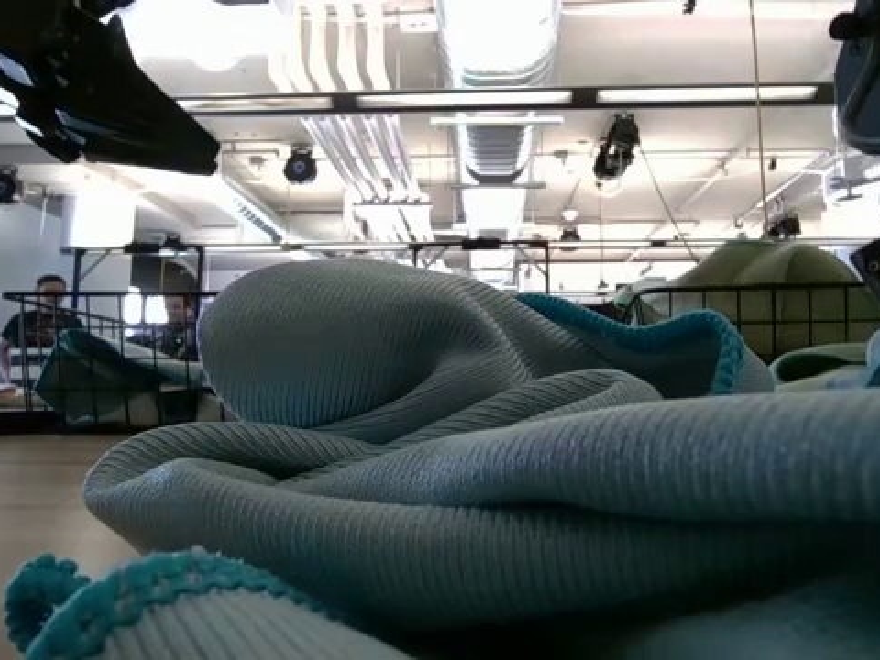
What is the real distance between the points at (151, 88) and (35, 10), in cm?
7.2
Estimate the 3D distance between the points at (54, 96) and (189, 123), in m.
0.074
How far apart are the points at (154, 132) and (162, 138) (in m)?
0.004
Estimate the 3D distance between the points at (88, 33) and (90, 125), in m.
0.045
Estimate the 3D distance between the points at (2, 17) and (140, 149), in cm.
12.4
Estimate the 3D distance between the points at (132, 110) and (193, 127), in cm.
3.0
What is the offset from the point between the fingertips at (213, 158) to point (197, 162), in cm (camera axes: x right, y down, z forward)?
-1.6, -0.1, 1.2
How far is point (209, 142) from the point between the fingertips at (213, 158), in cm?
2.4
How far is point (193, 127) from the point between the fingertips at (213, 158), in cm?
3.0
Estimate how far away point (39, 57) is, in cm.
30.7
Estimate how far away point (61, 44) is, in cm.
28.7
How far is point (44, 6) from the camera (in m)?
0.252
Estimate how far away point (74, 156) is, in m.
0.389
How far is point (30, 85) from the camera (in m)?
0.270
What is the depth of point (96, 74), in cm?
30.6
